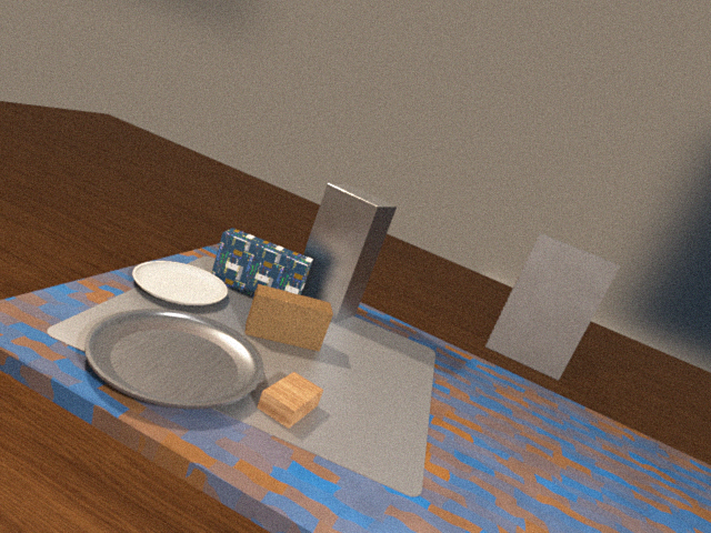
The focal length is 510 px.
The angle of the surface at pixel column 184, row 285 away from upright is 90 degrees.
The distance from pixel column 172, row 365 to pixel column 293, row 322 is 0.196 m.
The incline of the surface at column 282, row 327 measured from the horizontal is 90 degrees.
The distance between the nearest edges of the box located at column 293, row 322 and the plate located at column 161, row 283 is 0.054 m.
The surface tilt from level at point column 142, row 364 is 0 degrees.
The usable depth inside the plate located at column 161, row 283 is 0.010 m.
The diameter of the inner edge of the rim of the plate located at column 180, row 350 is 0.201 m.
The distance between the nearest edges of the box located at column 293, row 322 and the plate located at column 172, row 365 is 0.034 m.
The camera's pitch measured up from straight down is 73 degrees.
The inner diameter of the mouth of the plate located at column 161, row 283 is 0.140 m.
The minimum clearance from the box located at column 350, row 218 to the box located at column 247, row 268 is 0.006 m.
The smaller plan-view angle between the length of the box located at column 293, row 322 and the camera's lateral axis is 9 degrees.
